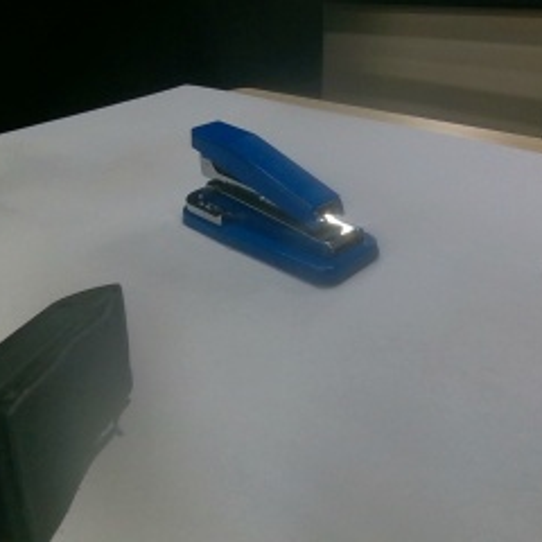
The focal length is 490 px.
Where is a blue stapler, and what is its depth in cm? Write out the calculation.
Pixel: (265, 208)
Edge pixels: (253, 255), (297, 166)
Size in pixels = sqrt((297 - 253)^2 + (255 - 166)^2) = 99 px
Physical size ≈ 5.6 cm
Depth = focal length * physical size / size in pixels = 490 * 5.6 / 99 = 27.7 cm
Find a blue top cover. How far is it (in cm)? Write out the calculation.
Pixel: (245, 156)
Edge pixels: (254, 188), (278, 152)
Size in pixels = sqrt((278 - 254)^2 + (188 - 152)^2) = 43 px
Physical size ≈ 2.6 cm
Depth = focal length * physical size / size in pixels = 490 * 2.6 / 43 = 29.6 cm
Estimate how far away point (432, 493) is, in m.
0.157
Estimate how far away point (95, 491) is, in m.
0.164
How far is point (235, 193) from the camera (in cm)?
30.2
